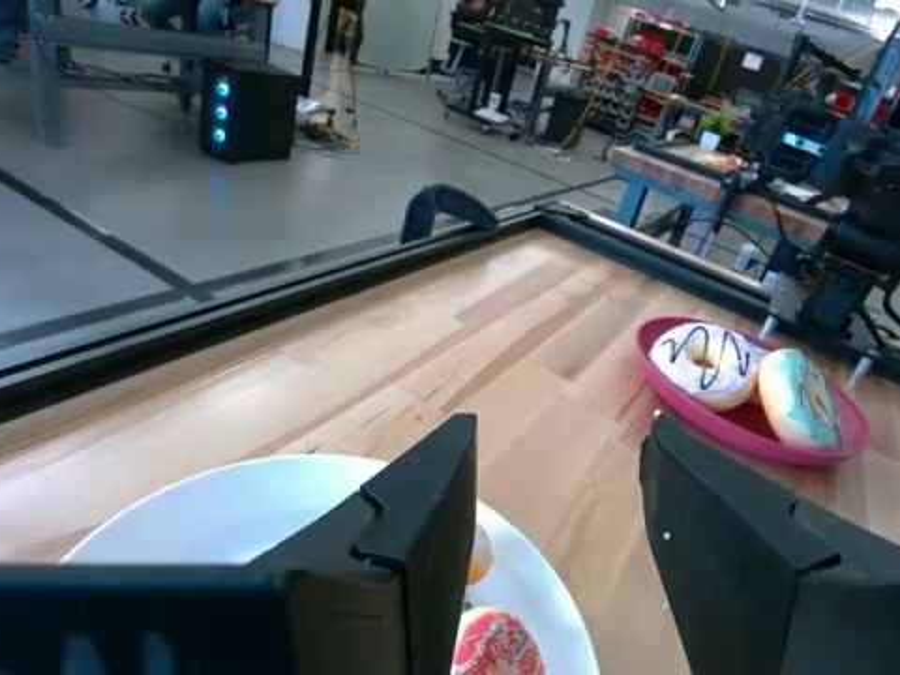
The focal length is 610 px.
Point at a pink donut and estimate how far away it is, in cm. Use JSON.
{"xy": [495, 645], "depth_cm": 21.4}
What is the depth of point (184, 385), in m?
0.34
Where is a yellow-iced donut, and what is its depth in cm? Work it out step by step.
Location: (795, 392)
Edge pixels: (785, 350), (809, 444)
Size in pixels = √((809 - 785)² + (444 - 350)²) = 97 px
True size ≈ 7.5 cm
Distance from the camera = focal length · true size / size in pixels = 610 · 7.5 / 97 = 47.2 cm
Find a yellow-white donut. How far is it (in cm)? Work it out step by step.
Location: (707, 359)
Edge pixels: (675, 326), (746, 398)
Size in pixels = √((746 - 675)² + (398 - 326)²) = 101 px
True size ≈ 8.3 cm
Distance from the camera = focal length · true size / size in pixels = 610 · 8.3 / 101 = 50.1 cm
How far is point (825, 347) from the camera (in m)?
0.70
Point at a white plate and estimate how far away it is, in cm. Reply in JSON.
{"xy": [220, 516], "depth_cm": 26.1}
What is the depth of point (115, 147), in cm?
337.9
